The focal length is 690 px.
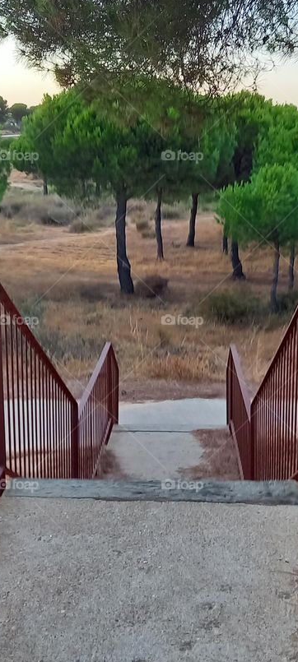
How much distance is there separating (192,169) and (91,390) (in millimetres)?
15250

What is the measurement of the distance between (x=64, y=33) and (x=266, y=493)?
4225 millimetres

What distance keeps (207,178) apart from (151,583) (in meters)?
18.9

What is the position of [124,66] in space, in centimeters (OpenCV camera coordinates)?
(-21, -232, 588)

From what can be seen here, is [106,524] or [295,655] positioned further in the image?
[106,524]

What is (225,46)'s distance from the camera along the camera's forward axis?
5.63 meters

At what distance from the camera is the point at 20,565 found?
8.73ft

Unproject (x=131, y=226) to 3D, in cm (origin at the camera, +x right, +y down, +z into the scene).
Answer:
(-87, -512, 3348)

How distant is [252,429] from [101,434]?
2.03m

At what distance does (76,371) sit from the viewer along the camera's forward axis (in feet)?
38.8

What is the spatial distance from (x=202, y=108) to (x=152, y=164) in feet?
42.0

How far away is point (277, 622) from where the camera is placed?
2.32 metres

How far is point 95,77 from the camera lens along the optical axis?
623 centimetres

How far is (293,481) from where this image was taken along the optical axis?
3.41 meters

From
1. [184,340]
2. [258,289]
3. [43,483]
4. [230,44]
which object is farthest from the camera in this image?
[258,289]

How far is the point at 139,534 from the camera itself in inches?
115

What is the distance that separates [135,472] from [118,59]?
12.0 feet

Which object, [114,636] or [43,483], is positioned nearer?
[114,636]

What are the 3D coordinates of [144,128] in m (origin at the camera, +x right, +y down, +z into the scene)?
(-0.13, -5.58, 18.64)

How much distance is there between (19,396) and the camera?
3.66 metres

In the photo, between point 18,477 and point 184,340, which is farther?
point 184,340

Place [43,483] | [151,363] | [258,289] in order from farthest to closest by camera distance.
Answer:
[258,289] > [151,363] > [43,483]

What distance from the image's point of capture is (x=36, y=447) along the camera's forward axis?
459cm
